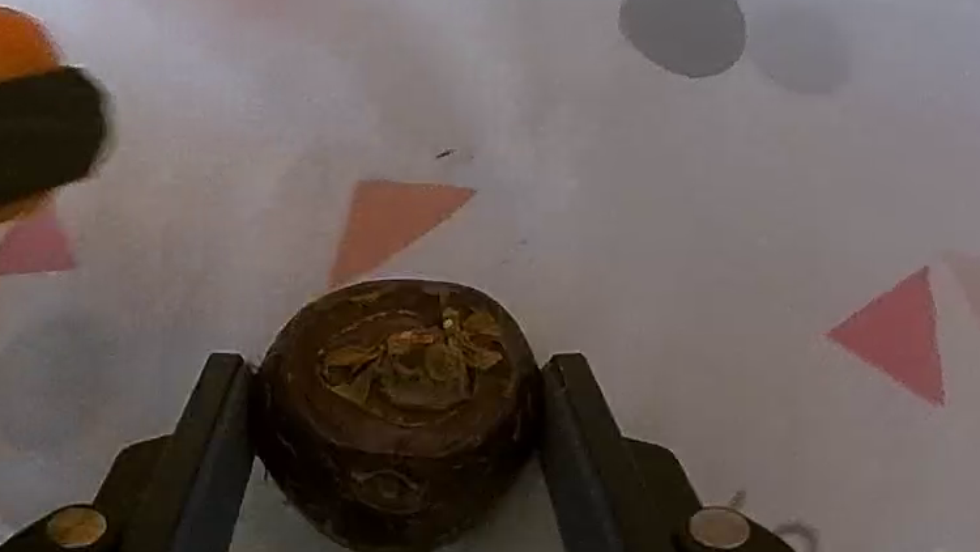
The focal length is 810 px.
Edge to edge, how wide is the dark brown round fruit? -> 42 mm.
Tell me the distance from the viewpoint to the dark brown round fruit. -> 107 mm.
